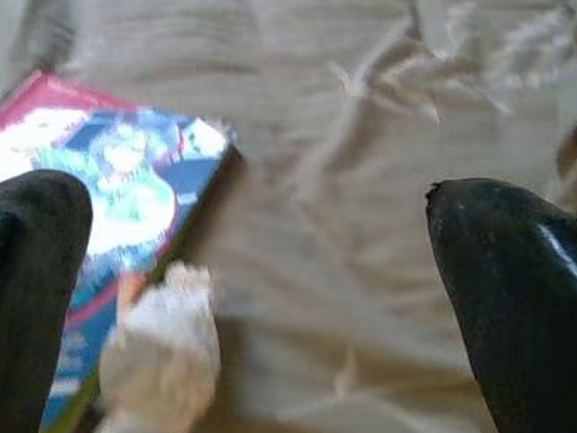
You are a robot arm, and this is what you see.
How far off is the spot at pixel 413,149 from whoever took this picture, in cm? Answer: roughly 35.0 cm
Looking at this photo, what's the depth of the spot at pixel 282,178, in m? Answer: roughly 0.326 m
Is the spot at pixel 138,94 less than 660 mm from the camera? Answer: yep
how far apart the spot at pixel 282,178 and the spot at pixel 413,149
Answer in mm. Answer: roughly 82 mm
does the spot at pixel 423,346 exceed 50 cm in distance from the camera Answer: nope
